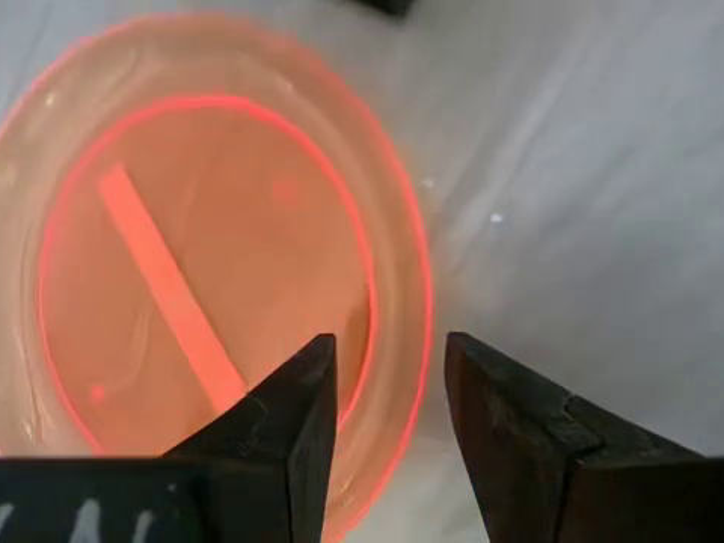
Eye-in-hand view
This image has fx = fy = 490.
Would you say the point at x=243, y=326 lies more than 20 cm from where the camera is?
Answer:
no
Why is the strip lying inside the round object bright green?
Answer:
The strip isn't green; it looks orange-red.
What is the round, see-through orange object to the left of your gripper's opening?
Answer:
A translucent orange plate
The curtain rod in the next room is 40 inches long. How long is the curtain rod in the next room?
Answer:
40 inches
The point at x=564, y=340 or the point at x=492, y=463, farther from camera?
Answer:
the point at x=564, y=340
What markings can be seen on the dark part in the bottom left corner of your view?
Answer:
It has a few pale, whitish marks on it.
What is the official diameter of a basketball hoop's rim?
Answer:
18 inches (about 46 cm)
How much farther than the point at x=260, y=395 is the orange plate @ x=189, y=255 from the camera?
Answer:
7.8 cm
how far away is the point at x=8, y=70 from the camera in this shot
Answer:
18.6 cm
